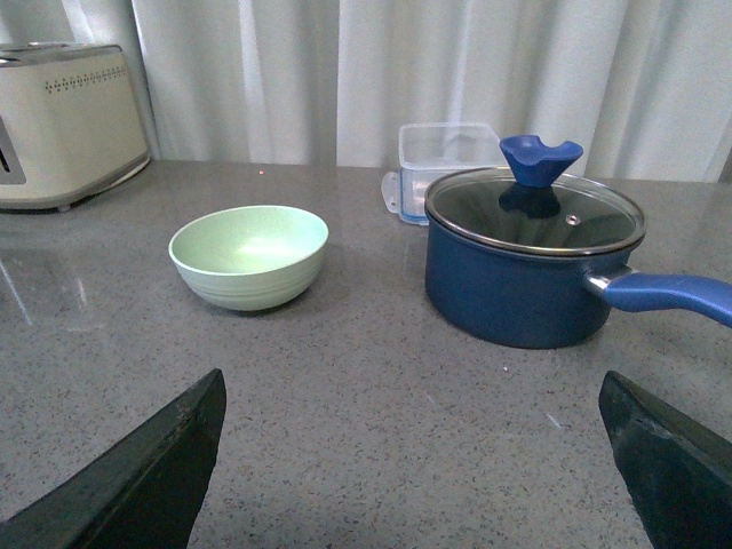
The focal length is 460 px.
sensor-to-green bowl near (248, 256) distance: 44 cm
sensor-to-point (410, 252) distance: 49 cm
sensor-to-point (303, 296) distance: 41 cm
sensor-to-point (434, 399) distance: 30 cm
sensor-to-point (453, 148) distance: 70 cm
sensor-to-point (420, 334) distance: 36 cm
